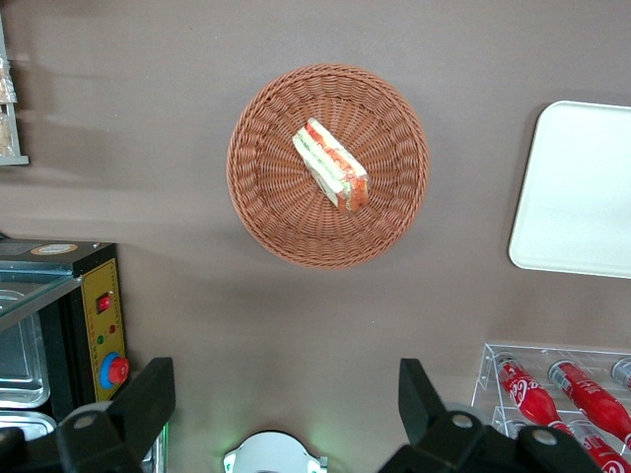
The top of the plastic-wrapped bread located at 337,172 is 126mm above the table.
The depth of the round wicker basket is 606mm.
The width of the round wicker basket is 290mm.
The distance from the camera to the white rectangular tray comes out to 612mm.
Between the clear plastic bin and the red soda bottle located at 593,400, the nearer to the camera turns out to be the red soda bottle.
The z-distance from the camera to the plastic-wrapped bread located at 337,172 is 496mm.
